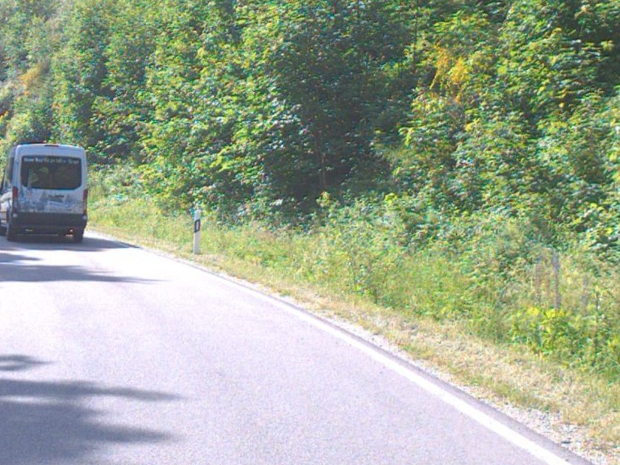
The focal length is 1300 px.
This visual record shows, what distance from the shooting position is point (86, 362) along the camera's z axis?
11.3 m

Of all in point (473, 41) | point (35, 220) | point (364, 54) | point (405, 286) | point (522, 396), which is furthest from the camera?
point (364, 54)

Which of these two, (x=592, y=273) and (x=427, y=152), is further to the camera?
(x=427, y=152)

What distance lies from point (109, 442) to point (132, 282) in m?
12.5

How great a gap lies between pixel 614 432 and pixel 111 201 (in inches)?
1773

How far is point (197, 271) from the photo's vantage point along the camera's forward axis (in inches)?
925

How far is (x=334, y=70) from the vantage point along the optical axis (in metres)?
33.4

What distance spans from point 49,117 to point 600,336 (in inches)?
2568

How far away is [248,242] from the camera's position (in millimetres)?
30792

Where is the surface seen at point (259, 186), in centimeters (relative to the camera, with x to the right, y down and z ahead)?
(-146, -125, 3758)

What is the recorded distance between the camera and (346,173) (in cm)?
3420

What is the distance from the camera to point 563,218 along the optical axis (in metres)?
19.9

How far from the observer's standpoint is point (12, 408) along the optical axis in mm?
8903

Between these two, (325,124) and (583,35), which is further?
(325,124)

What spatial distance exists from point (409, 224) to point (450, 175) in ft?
6.59

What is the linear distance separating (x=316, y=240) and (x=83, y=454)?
19707 mm

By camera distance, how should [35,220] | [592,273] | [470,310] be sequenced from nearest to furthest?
[592,273] → [470,310] → [35,220]

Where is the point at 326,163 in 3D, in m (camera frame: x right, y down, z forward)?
(0.40, -1.65, 32.91)

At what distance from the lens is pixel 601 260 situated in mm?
17418

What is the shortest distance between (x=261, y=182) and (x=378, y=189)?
5.52 metres

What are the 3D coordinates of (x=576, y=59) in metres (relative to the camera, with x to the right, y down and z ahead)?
(4.86, -3.05, 24.56)

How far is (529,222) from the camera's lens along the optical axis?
20.5 m

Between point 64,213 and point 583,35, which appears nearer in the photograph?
point 583,35
